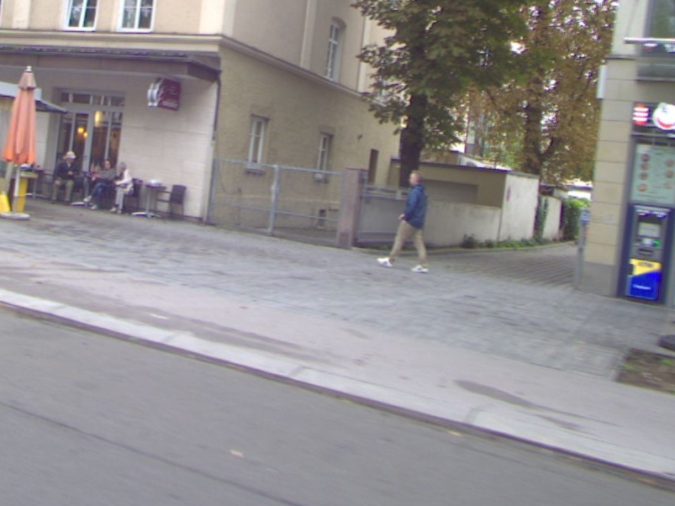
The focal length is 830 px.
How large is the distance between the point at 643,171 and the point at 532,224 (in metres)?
19.6

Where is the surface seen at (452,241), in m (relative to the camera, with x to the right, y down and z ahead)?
(3.17, -0.34, 24.93)

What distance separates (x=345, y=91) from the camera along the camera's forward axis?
26296mm

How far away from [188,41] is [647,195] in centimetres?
1010

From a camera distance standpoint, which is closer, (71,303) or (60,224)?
(71,303)

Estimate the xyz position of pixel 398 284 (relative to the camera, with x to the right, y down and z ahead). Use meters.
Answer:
(0.89, 0.46, 13.43)

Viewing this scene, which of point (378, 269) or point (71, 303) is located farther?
point (378, 269)

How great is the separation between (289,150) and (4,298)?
609 inches

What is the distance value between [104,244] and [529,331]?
644 cm

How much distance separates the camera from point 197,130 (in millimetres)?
18970

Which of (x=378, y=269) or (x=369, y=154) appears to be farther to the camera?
(x=369, y=154)

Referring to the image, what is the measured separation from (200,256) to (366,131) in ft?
54.2

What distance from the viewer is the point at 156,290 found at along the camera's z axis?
9581 mm

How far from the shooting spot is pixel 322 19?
24007 mm

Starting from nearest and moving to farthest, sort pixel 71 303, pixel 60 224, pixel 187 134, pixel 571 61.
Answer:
pixel 71 303 < pixel 60 224 < pixel 187 134 < pixel 571 61

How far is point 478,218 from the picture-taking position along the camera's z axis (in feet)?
90.1

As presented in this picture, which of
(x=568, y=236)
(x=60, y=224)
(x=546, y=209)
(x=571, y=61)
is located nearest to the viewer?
(x=60, y=224)

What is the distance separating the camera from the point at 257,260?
45.6 feet

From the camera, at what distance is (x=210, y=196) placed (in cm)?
1922

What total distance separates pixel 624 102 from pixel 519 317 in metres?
6.03

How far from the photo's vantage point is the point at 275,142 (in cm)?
2220

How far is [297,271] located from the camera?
13.3 metres

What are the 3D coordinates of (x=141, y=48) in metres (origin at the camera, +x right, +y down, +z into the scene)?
(-4.75, -4.80, 19.58)
